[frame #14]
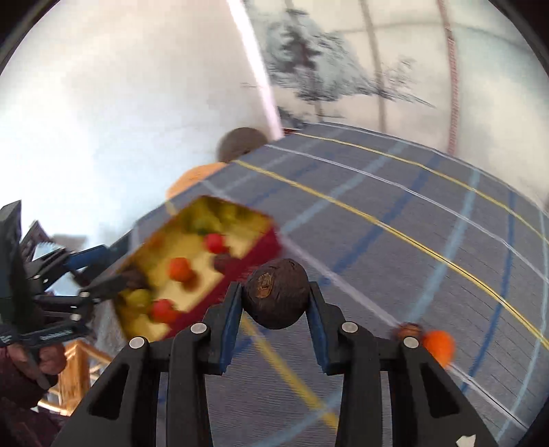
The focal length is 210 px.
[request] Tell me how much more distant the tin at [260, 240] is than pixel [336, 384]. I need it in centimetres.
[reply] 9.6
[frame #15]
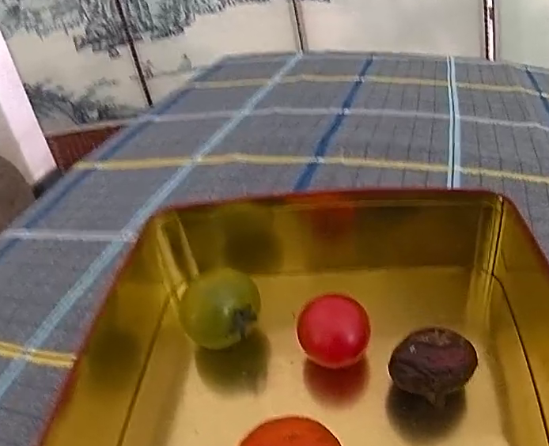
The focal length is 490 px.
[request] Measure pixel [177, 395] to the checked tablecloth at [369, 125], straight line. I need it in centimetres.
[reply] 29.9
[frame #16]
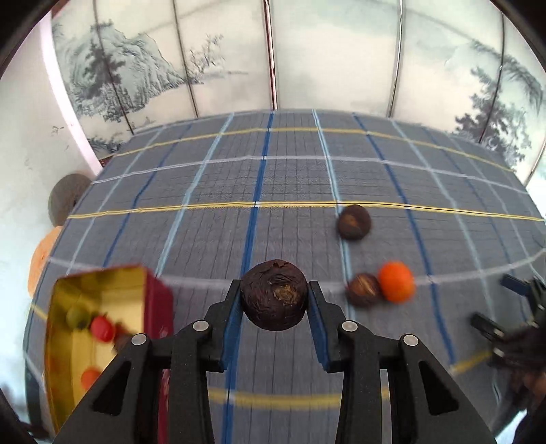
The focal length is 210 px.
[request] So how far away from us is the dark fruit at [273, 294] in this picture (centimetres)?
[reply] 9.7
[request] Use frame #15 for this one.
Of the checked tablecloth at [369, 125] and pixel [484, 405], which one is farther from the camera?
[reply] checked tablecloth at [369, 125]
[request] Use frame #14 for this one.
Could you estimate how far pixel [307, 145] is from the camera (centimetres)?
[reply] 51.9
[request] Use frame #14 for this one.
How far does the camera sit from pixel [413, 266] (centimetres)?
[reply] 20.8
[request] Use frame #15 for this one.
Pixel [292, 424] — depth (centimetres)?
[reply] 14.8
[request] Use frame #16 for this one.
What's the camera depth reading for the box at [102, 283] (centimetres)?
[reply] 17.6
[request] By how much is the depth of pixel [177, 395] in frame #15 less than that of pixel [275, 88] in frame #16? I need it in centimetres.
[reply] 48.3
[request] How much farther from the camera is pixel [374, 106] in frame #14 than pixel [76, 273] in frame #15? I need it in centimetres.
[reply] 60.5
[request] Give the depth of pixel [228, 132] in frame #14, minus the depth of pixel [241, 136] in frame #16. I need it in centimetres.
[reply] 118.0
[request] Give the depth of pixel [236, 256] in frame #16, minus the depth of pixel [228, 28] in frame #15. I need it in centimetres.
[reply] -99.7
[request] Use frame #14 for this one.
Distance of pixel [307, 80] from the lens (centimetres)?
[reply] 112.3
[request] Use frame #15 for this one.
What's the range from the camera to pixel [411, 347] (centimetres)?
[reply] 17.4
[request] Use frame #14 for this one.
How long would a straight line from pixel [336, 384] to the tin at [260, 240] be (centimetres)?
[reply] 17.3
